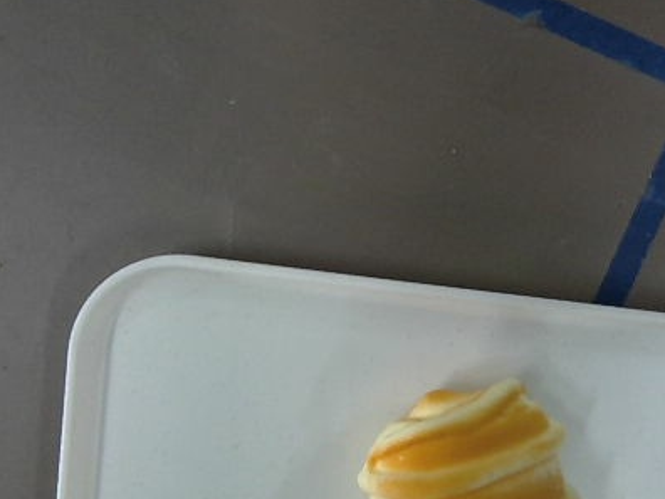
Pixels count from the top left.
> How far from the camera would you say the spot at <356, 78> is?
~25.1 centimetres.
> please estimate depth for the spot at <257, 175>
~25.4 centimetres.
> Can you tell how far the spot at <130, 93> is from the camera?
~25.1 centimetres.
> Between the spot at <345, 66> and the spot at <136, 118>, what's the distance?
~6.8 centimetres.
